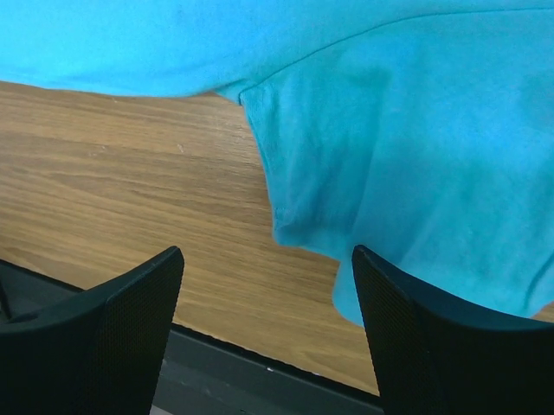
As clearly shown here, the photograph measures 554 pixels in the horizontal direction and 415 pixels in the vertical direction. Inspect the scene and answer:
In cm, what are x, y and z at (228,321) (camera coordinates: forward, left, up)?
(23.2, 3.4, -7.7)

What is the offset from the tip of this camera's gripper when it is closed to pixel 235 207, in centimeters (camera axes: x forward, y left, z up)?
(3.4, 1.7, 2.1)

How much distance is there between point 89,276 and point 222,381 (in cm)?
13.8

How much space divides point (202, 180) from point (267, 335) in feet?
0.364

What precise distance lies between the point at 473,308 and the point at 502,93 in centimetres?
7.8

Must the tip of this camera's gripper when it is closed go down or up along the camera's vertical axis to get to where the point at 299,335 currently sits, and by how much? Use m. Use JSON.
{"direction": "down", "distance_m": 0.059}

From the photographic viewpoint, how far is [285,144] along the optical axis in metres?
0.154

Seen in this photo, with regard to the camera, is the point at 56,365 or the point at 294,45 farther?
the point at 294,45

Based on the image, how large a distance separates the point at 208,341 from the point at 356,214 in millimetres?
163

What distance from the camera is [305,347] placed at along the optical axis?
0.215m

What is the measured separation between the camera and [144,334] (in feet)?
0.350

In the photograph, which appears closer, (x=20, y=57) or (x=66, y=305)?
(x=66, y=305)

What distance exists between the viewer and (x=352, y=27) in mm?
123

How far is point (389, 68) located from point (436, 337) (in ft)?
0.315

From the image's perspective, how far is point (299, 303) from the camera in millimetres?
199

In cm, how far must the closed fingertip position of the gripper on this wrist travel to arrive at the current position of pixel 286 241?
2.8

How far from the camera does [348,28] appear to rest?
12.4 cm

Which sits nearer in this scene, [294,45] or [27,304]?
[294,45]

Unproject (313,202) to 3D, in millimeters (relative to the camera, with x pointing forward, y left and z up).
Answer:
(160, -16, 3)

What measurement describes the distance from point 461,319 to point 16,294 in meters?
0.416

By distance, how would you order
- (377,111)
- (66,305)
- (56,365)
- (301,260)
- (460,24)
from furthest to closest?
(301,260), (377,111), (460,24), (66,305), (56,365)

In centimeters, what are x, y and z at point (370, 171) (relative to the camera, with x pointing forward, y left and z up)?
(14.4, -3.9, 1.6)

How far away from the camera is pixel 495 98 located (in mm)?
116

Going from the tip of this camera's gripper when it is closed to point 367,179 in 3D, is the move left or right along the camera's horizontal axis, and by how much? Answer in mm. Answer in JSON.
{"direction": "right", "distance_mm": 44}

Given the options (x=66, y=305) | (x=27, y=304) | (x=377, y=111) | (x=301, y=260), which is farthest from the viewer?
(x=27, y=304)

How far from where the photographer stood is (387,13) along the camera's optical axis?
0.117m

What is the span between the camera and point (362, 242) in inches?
6.24
